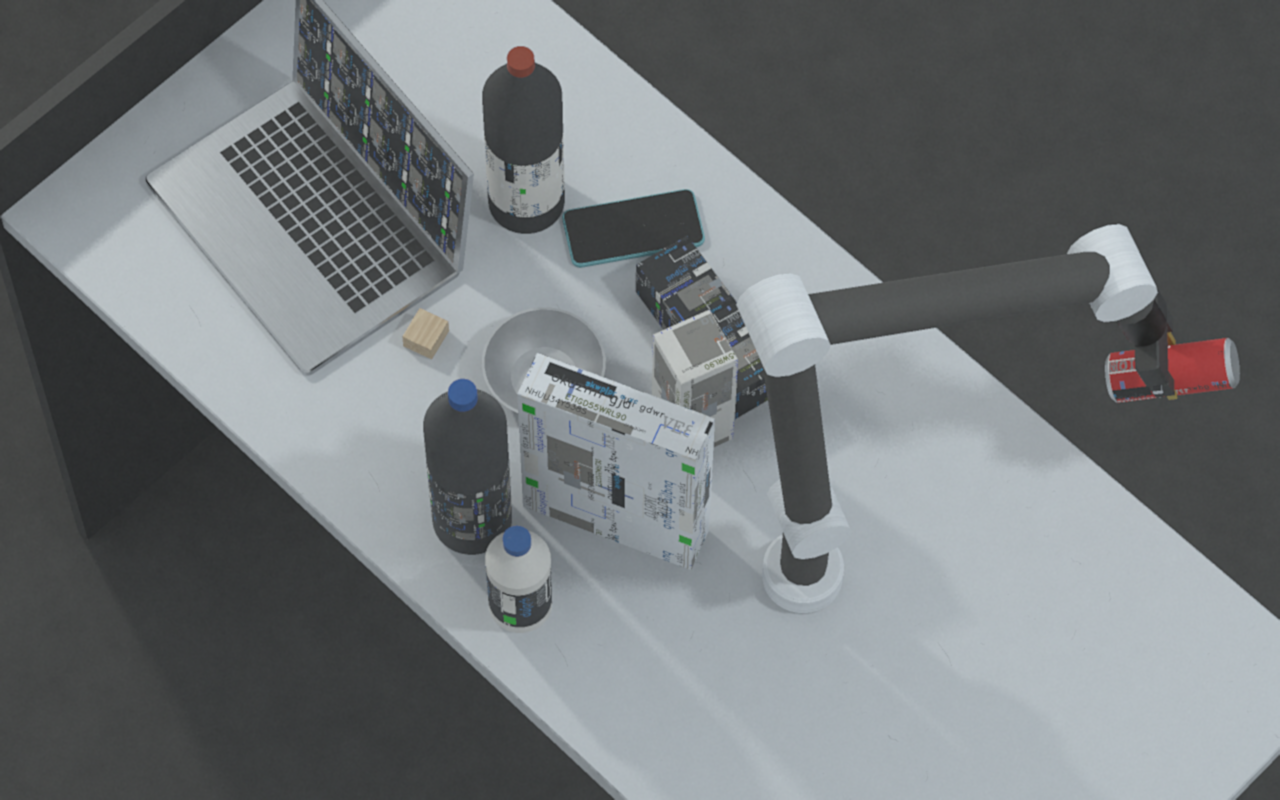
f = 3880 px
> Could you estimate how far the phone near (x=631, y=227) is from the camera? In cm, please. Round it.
441 cm.
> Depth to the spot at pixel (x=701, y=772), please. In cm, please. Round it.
413 cm.
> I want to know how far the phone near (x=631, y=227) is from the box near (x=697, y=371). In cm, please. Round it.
34 cm.
